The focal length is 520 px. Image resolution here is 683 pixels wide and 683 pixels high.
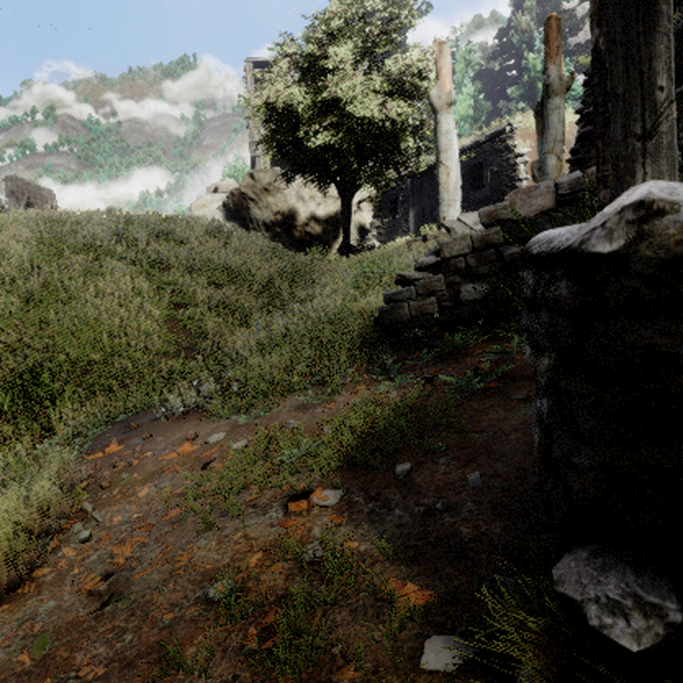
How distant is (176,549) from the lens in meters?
2.01

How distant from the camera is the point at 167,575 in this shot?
6.10 ft

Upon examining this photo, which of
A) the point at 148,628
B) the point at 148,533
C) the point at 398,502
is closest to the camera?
the point at 148,628

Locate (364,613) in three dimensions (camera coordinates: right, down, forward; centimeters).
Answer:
(6, 74, 142)

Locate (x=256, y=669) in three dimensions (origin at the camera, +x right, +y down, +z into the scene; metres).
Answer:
(-0.22, 0.85, 1.33)

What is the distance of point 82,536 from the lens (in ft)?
7.50

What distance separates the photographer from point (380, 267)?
709cm

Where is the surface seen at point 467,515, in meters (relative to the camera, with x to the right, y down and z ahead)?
(0.41, 0.57, 1.71)

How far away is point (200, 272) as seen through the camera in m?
7.78

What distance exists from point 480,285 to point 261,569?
267 cm

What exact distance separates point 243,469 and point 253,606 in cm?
99

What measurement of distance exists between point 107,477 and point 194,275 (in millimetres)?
4535

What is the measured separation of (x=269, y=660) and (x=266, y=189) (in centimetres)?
2441

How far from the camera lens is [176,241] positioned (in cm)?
890

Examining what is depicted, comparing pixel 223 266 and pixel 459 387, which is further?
pixel 223 266

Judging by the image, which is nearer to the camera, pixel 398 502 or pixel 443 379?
pixel 398 502

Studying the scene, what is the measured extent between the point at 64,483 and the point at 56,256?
4430 millimetres

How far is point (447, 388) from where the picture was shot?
2784 mm

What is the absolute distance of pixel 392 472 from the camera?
2.11 m

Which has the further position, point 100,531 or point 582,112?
point 582,112

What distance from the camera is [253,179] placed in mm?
24228

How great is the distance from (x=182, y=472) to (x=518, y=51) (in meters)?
41.6

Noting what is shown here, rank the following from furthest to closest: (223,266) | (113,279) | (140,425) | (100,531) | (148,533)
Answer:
(223,266) → (113,279) → (140,425) → (100,531) → (148,533)
